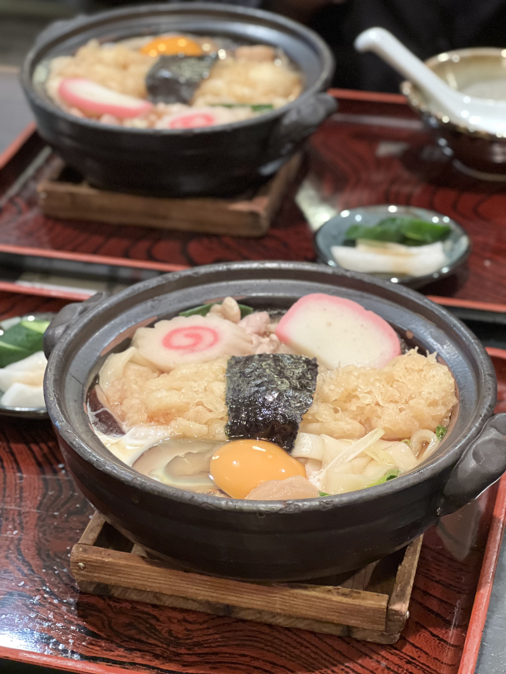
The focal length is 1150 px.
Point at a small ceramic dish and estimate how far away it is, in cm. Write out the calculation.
Position in the image: (391, 210)
Edges: (318, 229), (469, 249)
Span in pixels = √((469 - 318)² + (249 - 229)²) = 152 px
Actual span ≈ 9.5 cm
Distance from the camera = focal length × actual span / span in pixels = 1150 × 9.5 / 152 = 71.9 cm
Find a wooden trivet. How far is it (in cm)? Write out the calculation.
Position in the image: (251, 602)
Edges: (70, 567), (407, 607)
Span in pixels = √((407 - 70)² + (607 - 567)²) = 339 px
Actual span ≈ 14.2 cm
Distance from the camera = focal length × actual span / span in pixels = 1150 × 14.2 / 339 = 48.2 cm
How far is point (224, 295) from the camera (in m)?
0.549
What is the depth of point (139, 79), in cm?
79.0
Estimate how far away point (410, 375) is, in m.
0.490
